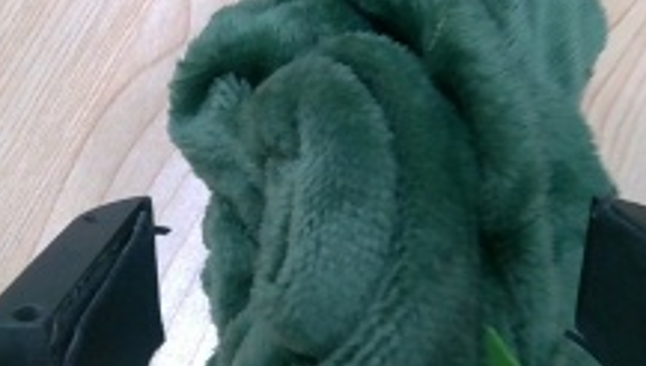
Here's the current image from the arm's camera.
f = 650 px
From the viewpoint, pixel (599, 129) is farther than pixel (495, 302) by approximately 97 mm.
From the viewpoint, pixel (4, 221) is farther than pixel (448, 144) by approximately 93 mm.
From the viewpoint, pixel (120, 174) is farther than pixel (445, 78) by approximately 103 mm.
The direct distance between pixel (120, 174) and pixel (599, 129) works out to 144 mm.
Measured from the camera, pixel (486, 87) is 87 mm away.
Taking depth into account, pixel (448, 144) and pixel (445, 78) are 11 mm apart.
